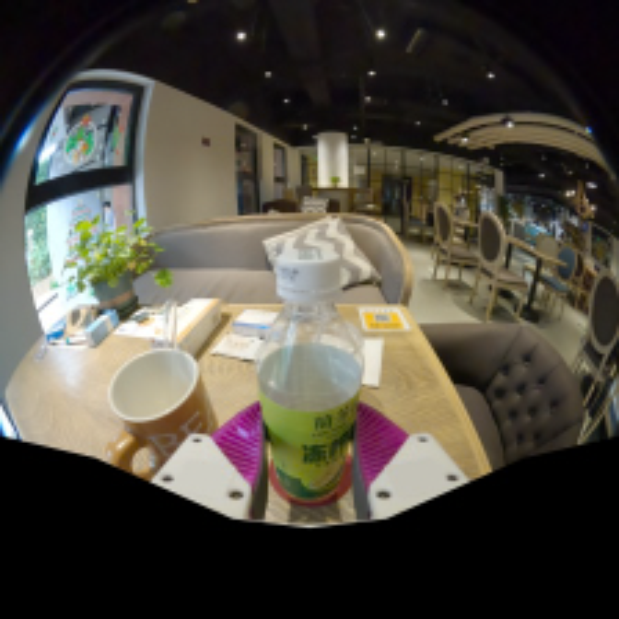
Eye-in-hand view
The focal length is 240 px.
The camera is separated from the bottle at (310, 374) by 0.09 meters.
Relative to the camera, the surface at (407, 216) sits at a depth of 5.42 meters.
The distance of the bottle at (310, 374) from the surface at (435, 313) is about 2.25 meters.
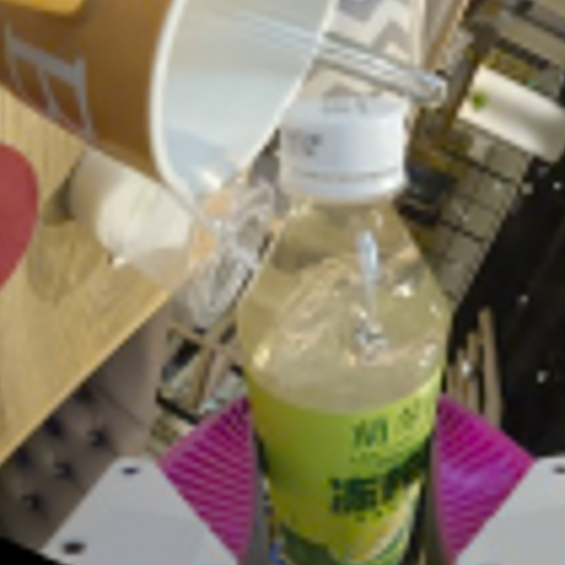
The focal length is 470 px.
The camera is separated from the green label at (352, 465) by 0.11 meters.
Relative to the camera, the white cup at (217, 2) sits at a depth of 0.13 meters.
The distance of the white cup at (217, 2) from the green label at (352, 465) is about 0.14 meters.
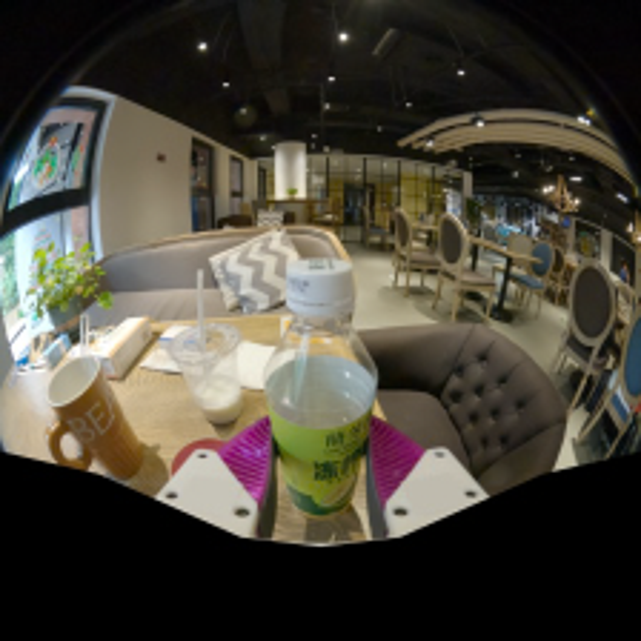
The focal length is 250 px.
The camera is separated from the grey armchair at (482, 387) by 0.54 meters.
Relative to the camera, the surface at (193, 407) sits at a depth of 0.30 meters.
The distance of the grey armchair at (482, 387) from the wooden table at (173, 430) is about 0.67 meters.
